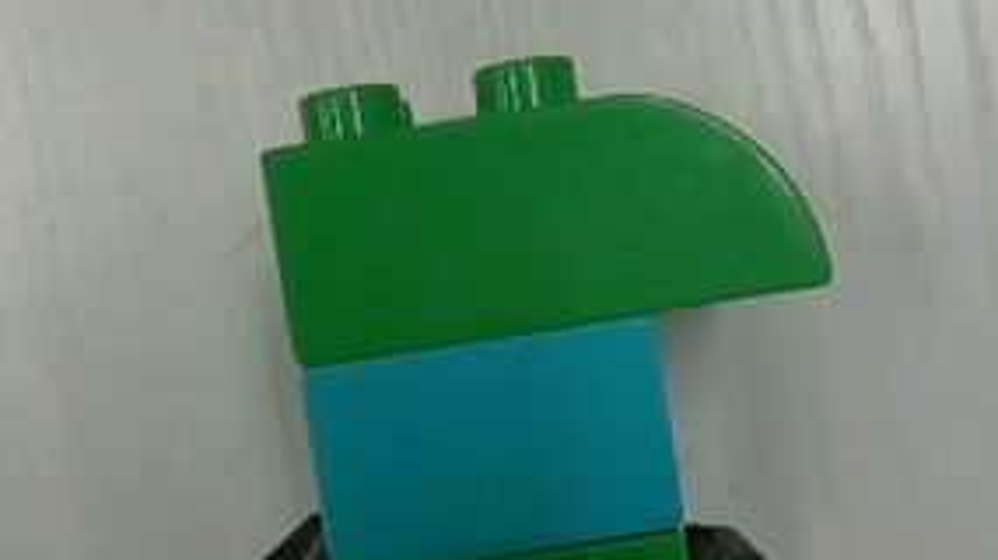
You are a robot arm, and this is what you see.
1. What's the end-to-end length of the green lego located at x=537, y=215?
[1] 4.4 centimeters
[2] 6.2 centimeters
[3] 3.1 centimeters
1
2. how wide is the green lego located at x=537, y=215, more than 4.2 centimeters?
[1] Yes
[2] No
2
